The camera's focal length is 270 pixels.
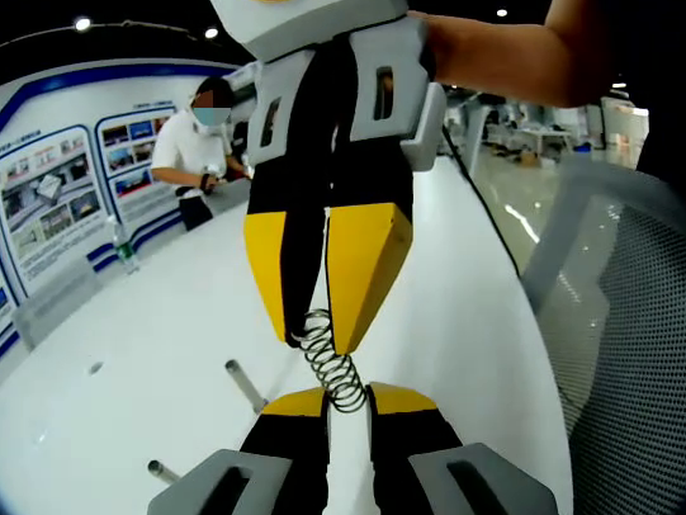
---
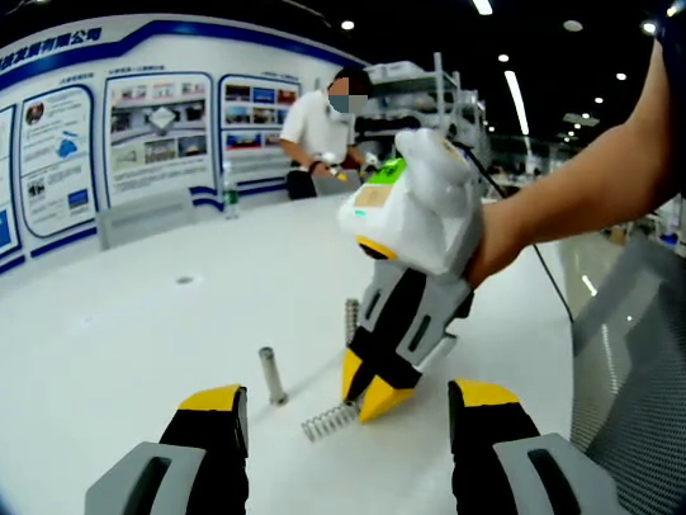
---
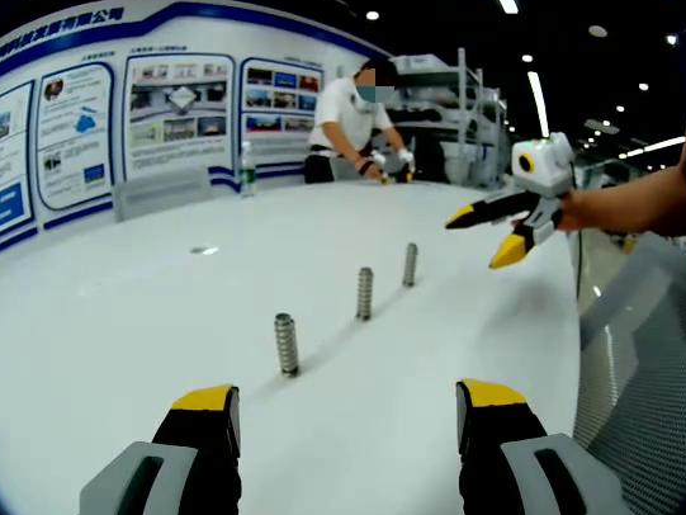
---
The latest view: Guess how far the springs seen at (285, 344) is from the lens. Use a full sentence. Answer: In camera coordinates, the springs seen at (285, 344) have a depth of 200 millimetres.
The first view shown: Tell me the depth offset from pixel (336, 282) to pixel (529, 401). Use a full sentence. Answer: Seen from the camera, pixel (529, 401) lies further off than pixel (336, 282) by about 65 millimetres.
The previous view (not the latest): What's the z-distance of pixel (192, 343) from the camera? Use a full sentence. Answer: The depth of pixel (192, 343) is 278 millimetres.
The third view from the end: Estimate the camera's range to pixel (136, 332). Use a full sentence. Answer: The distance from the camera to pixel (136, 332) is 363 millimetres.
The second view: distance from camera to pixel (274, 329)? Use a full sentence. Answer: From the lens, pixel (274, 329) is about 313 millimetres away.
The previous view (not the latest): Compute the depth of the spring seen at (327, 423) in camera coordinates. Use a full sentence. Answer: The distance from the camera to the spring seen at (327, 423) comes out to 186 millimetres.
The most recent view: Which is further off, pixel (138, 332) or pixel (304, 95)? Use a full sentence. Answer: Comparing pixel (138, 332) with pixel (304, 95), the object at greater depth is pixel (304, 95).
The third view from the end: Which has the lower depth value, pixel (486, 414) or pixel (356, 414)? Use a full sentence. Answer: Depth-wise, of pixel (486, 414) and pixel (356, 414), the nearer is pixel (486, 414).
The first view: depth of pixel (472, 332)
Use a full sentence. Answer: Measured from the camera, pixel (472, 332) is 229 millimetres away.
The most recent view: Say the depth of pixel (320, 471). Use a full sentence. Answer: The range from the camera to pixel (320, 471) is 128 millimetres.
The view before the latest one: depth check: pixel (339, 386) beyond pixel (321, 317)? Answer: No.
